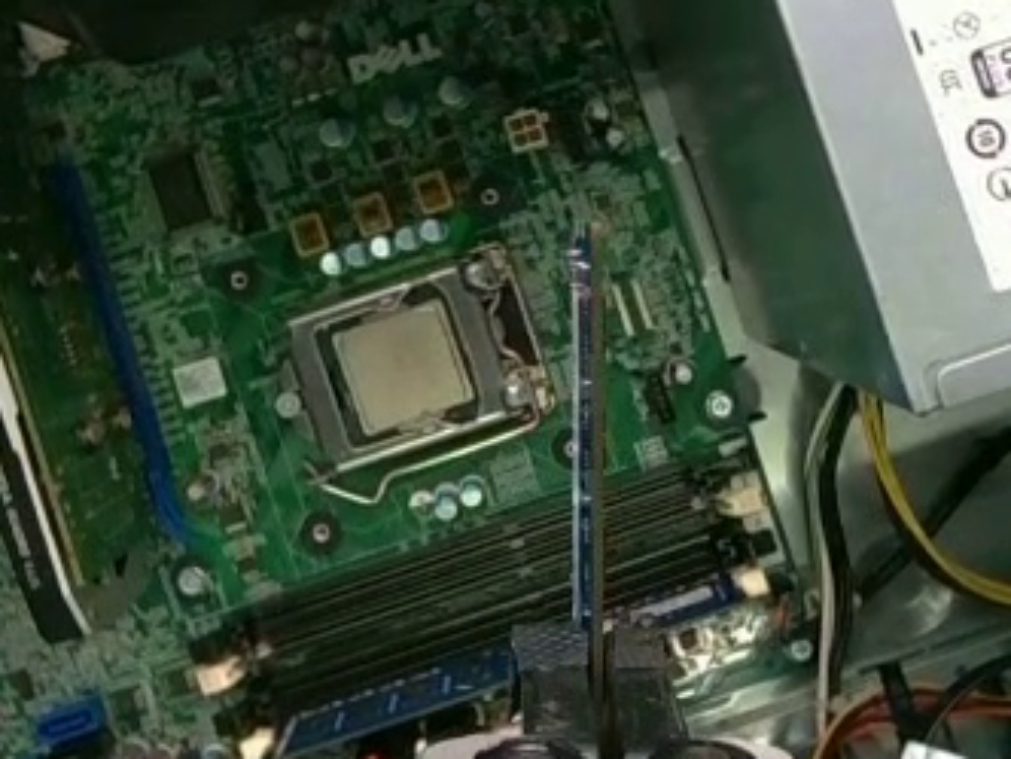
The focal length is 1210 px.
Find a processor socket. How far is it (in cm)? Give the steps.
Position in the image: (418, 370)
Endpoints: (312, 417), (531, 335)
Size in the image = √((531 - 312)² + (417 - 335)²) = 234 px
True size ≈ 6.5 cm
Depth = focal length × true size / size in the image = 1210 × 6.5 / 234 = 33.6 cm
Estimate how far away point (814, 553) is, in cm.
33.9
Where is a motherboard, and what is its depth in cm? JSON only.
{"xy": [196, 339], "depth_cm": 34.2}
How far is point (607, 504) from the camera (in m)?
0.335
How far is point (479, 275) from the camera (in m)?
0.341
